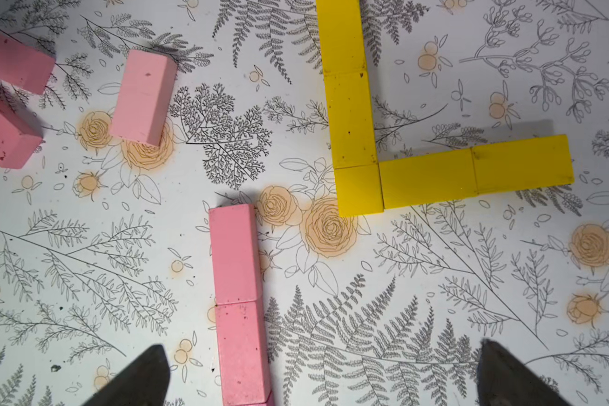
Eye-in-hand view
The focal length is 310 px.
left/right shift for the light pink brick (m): 0.128 to the left
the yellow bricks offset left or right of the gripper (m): 0.017 to the right
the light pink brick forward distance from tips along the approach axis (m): 0.163
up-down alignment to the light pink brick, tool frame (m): 0.039 up
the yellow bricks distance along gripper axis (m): 0.154
